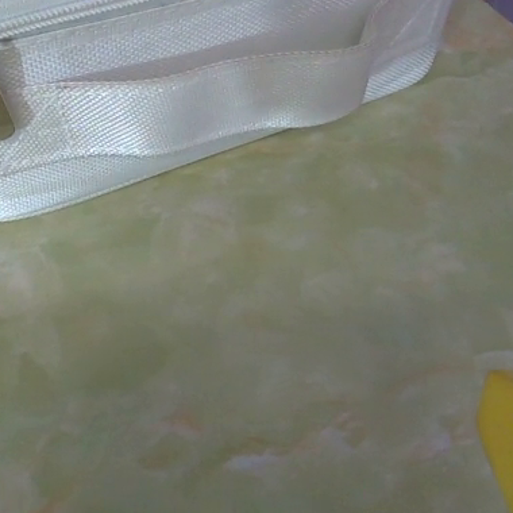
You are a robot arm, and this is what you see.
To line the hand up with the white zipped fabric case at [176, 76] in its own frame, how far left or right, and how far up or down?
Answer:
1.2 cm left, 3.5 cm up
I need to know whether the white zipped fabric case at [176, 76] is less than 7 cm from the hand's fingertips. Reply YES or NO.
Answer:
NO
